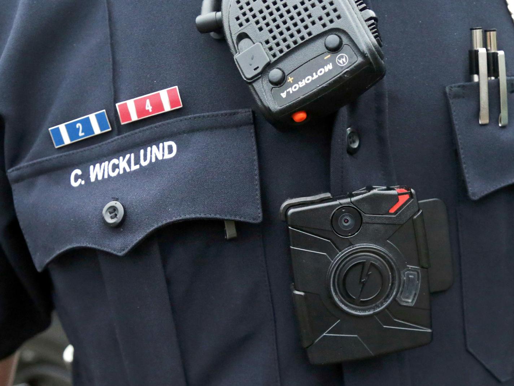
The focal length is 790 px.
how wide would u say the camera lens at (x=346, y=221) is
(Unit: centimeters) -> 1.6 centimeters.
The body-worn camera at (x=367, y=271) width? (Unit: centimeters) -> 8.0 centimeters.
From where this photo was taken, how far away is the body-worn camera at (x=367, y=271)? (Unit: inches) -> 15.6 inches.
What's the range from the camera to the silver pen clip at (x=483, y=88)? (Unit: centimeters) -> 43.5 centimeters.
